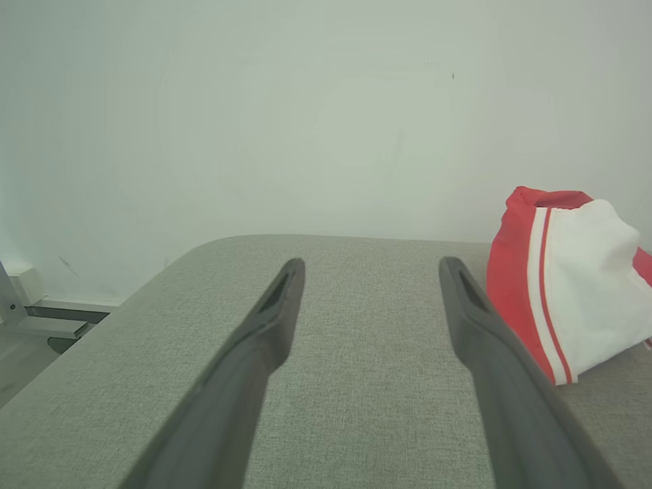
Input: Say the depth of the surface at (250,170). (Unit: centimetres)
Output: Its depth is about 67.6 centimetres.
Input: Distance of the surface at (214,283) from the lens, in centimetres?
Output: I'd estimate 41.1 centimetres.
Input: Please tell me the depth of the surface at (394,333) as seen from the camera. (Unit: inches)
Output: 11.5 inches or so.
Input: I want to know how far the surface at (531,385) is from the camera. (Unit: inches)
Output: 2.3 inches.
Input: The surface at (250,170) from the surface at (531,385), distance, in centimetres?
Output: I get 66.7 centimetres.
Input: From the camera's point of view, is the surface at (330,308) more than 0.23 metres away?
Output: yes
